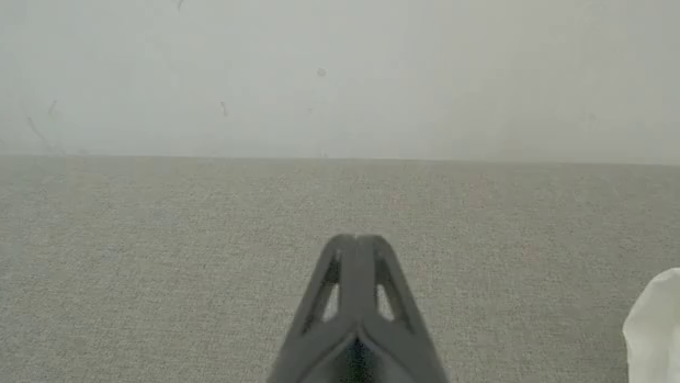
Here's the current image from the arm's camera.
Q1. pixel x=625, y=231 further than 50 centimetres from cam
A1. No.

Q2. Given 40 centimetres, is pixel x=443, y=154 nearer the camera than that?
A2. No.

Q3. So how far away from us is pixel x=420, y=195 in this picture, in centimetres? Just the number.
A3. 44.7

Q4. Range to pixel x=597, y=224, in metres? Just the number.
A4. 0.410

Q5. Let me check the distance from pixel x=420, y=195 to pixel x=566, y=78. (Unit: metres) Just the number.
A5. 0.289

